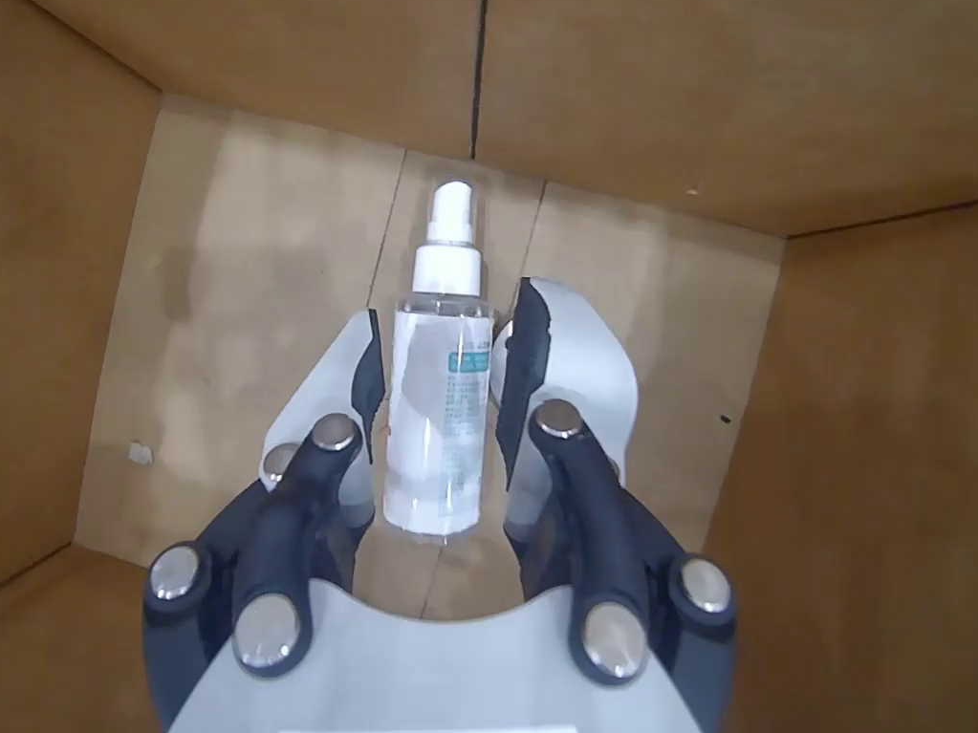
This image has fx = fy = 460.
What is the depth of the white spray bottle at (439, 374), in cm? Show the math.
Actual size ≈ 12.6 cm
Opposite edges: (429, 535), (453, 181)
Apparent size = √((453 - 429)² + (535 - 181)²) = 355 px
Depth = focal length × actual size / apparent size = 460 × 12.6 / 355 = 16.3 cm
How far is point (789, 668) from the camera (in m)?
0.13
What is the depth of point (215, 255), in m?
0.20
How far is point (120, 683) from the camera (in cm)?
15.8
